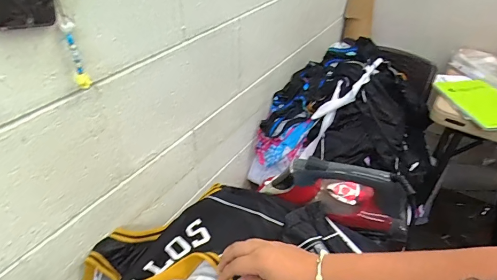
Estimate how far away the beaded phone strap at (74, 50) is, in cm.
47.4
